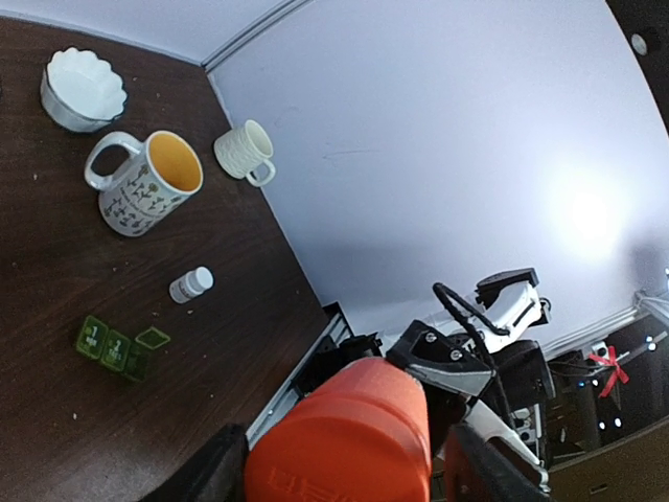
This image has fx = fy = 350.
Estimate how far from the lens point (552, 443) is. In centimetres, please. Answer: That's 276.6 cm.
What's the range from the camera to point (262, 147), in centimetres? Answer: It's roughly 70.3 cm from the lens.
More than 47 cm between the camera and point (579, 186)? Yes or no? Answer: Yes
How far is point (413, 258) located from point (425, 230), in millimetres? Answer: About 71 mm.
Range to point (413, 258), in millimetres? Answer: About 792 mm from the camera.
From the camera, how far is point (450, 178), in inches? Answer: Looks like 28.8 in.
